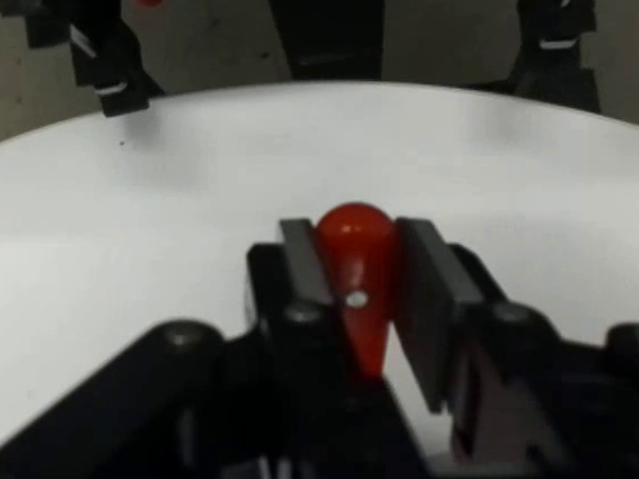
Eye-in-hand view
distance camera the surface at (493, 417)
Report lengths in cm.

Approx. 12.1 cm.

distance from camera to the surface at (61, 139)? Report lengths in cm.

Approx. 41.2 cm.

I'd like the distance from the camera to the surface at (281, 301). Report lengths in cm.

Approx. 13.6 cm.

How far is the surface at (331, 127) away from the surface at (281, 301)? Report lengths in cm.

Approx. 27.7 cm.

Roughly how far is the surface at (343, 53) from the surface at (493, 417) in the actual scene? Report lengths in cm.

Approx. 59.4 cm.

